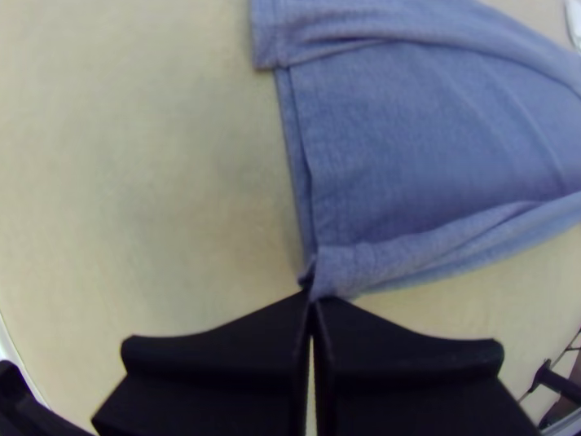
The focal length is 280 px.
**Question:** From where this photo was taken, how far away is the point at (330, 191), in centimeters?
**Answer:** 16.4 centimeters

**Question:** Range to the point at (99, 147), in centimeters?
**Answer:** 13.7 centimeters

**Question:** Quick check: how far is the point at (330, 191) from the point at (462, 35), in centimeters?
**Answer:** 19.2 centimeters

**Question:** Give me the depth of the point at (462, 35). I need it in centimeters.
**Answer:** 17.3 centimeters

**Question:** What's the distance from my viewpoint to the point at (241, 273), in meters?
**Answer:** 0.160 meters

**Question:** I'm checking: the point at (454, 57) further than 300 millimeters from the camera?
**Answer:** No

